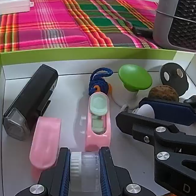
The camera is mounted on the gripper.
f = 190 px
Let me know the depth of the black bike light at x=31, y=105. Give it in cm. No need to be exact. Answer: 13 cm
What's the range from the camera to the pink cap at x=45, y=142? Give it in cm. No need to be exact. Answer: 12 cm
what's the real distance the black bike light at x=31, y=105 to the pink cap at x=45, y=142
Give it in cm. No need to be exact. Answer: 3 cm
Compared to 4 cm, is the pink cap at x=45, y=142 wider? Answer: no
